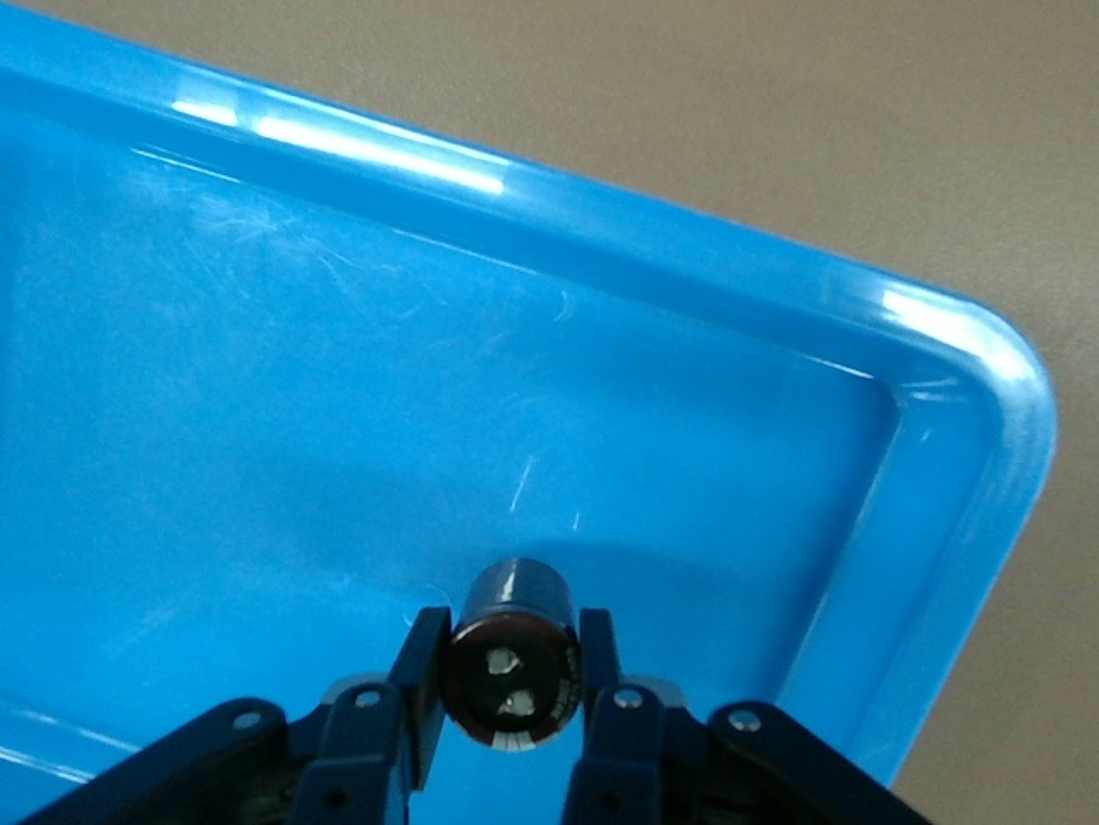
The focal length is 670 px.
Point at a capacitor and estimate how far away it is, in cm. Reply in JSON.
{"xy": [512, 653], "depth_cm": 14.0}
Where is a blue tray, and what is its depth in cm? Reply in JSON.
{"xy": [337, 360], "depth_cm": 19.4}
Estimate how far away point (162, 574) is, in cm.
21.4
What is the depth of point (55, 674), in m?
0.226
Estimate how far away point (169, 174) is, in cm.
18.5
